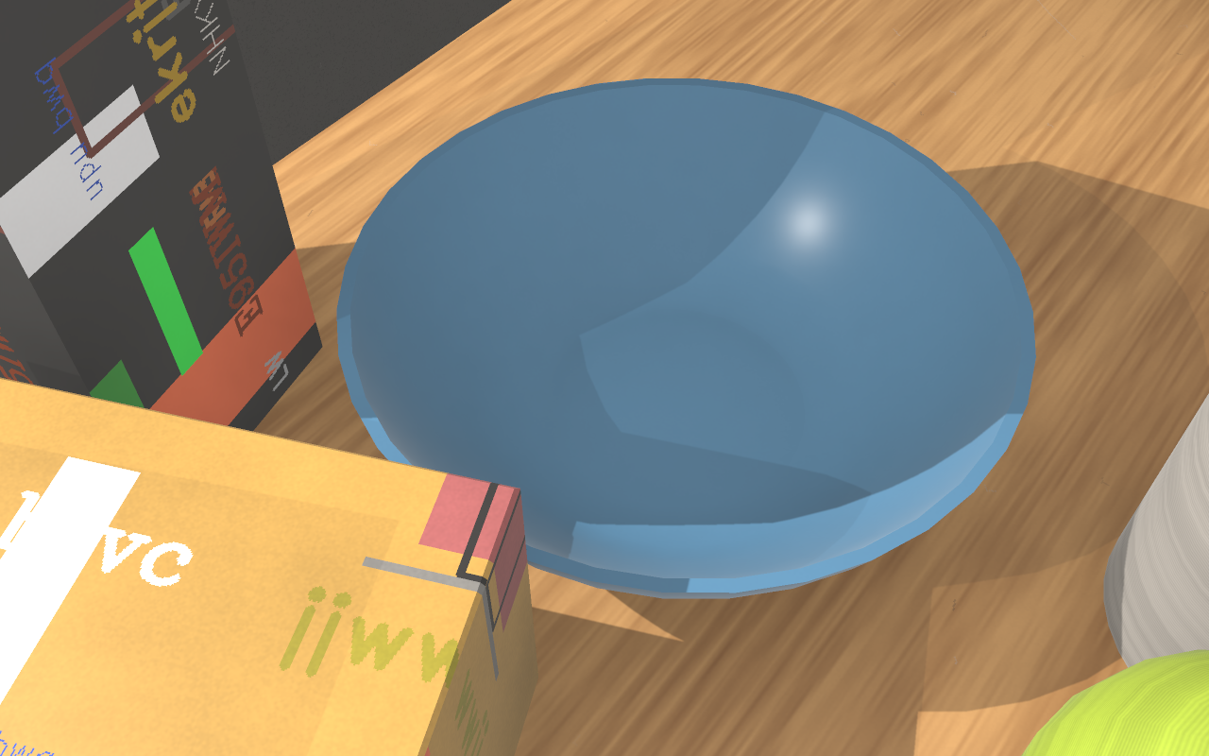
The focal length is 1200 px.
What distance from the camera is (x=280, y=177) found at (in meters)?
0.36

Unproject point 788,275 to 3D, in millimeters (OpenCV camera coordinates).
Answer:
(49, -27, 321)

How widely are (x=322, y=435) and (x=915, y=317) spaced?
0.495 feet

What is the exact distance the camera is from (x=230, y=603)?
188 mm

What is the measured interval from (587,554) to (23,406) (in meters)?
0.12

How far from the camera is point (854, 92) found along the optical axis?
15.32 inches

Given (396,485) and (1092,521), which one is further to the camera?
(1092,521)

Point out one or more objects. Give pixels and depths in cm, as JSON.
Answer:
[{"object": "bowl", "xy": [690, 333], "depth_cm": 31.7}]

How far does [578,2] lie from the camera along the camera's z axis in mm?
421

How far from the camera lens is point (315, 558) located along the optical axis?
0.19m

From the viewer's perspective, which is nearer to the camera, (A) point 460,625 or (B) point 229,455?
(A) point 460,625

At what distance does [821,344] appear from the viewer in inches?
12.29

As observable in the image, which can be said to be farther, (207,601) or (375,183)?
(375,183)

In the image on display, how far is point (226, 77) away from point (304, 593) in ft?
0.38

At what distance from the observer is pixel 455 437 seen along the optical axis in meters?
0.28

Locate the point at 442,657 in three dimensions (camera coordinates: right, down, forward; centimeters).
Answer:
(-2.5, 4.2, 18.2)

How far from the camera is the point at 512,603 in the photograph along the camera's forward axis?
0.705 feet

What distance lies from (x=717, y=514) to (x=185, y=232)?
0.438ft
